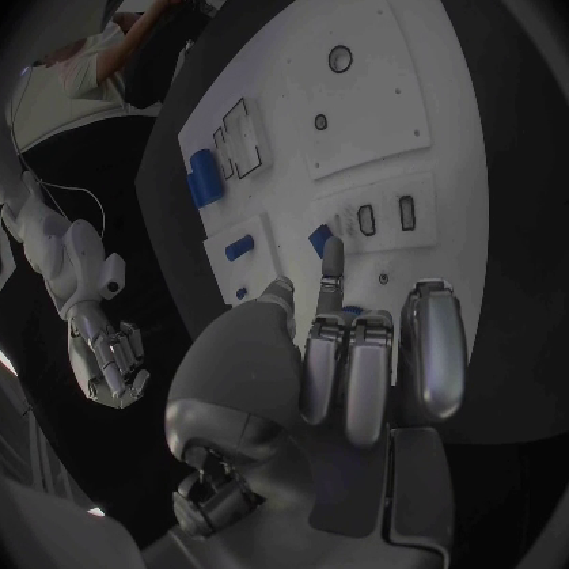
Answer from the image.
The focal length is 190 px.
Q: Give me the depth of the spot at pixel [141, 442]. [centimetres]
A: about 70.6 centimetres
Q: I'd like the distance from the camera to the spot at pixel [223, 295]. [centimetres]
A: about 31.0 centimetres
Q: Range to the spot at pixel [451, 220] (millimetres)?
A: about 113 millimetres
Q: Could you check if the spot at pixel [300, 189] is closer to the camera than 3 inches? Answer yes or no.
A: no
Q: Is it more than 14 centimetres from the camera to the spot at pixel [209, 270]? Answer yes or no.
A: yes
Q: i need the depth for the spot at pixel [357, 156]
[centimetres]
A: about 13.5 centimetres
